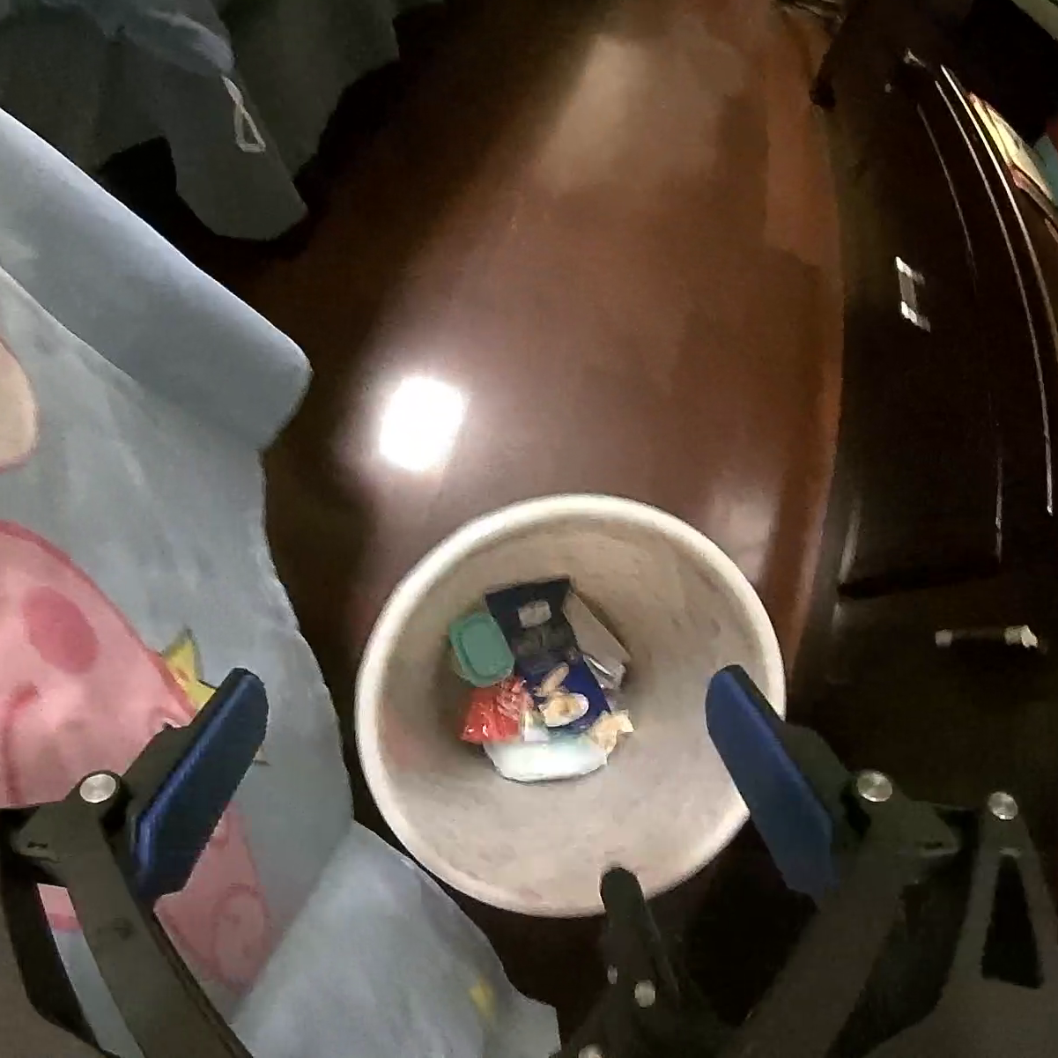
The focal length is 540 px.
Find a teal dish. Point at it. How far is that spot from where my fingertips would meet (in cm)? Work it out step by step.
Where the fingertips would meet: at (481, 659), depth ≈ 13.1 cm
Teal dish: at (479, 649), depth ≈ 41.0 cm
Ahead = object depth − fingertip depth = 41.0 − 13.1 = 27.9 cm
Right of the fingertips ≈ -0.2 cm
Down from the fingertips ≈ 6.7 cm
Total distance = √(ahead² + right² + down²) = √(27.9² + (-0.2)² + 6.7²) = 28.7 cm
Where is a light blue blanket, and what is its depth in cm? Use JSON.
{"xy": [78, 460], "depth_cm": 14.7}
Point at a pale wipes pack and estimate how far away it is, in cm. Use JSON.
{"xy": [545, 761], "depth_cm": 40.3}
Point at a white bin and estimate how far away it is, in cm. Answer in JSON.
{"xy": [536, 847], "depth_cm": 28.7}
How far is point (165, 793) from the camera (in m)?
0.065
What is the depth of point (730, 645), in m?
0.277
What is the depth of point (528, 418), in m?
0.531
